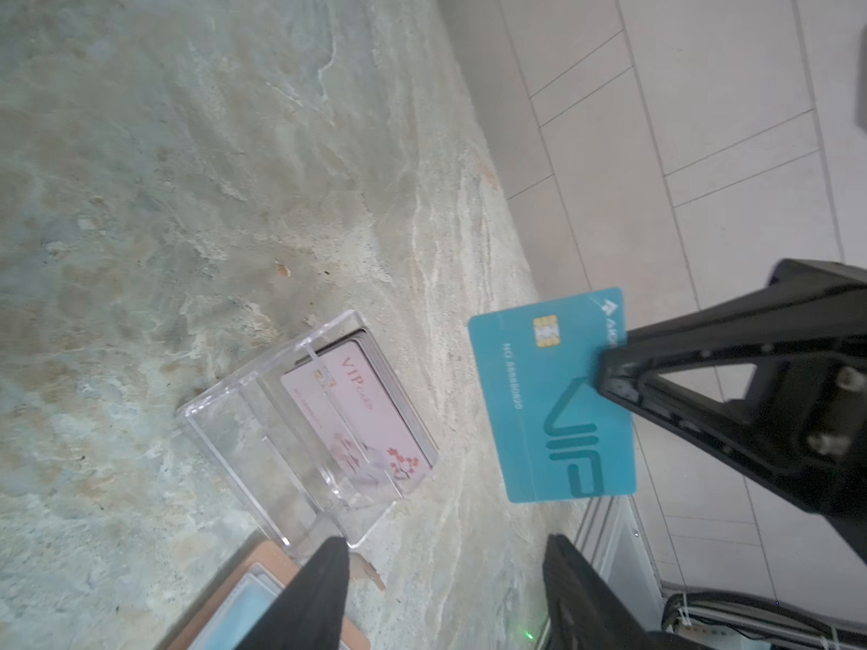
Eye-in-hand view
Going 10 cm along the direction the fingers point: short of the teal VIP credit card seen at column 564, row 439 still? No
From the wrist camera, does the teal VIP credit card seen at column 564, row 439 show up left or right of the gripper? right
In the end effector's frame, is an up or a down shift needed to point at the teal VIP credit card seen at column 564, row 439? Down
